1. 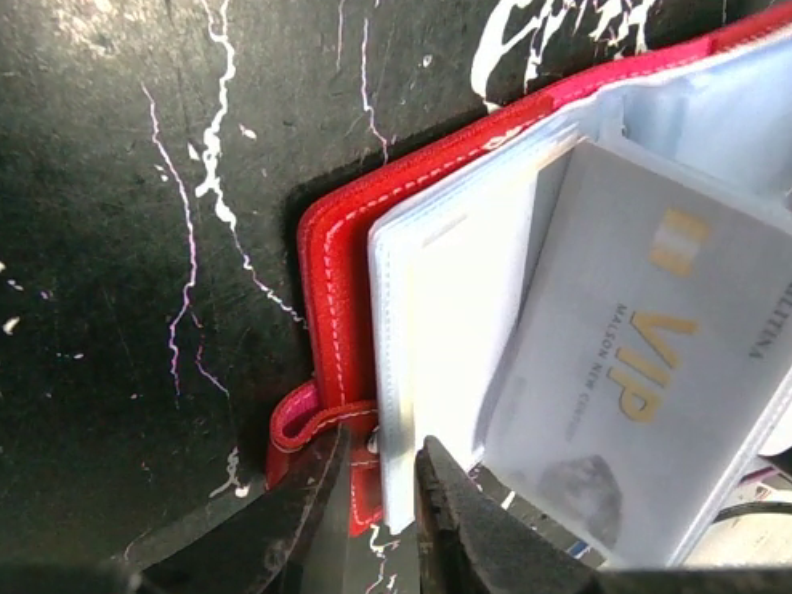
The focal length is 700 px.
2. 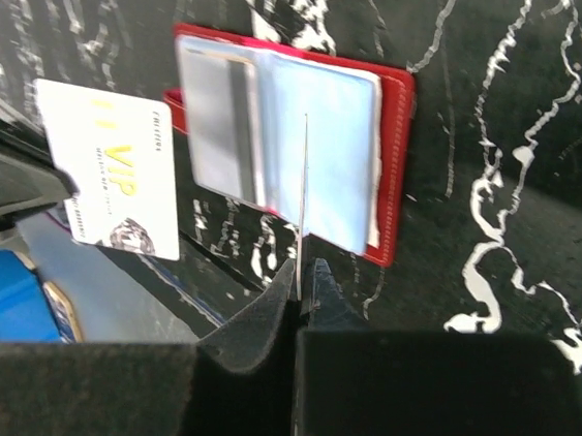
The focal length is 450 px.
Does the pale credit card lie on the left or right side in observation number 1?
Right
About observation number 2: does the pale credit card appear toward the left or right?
Left
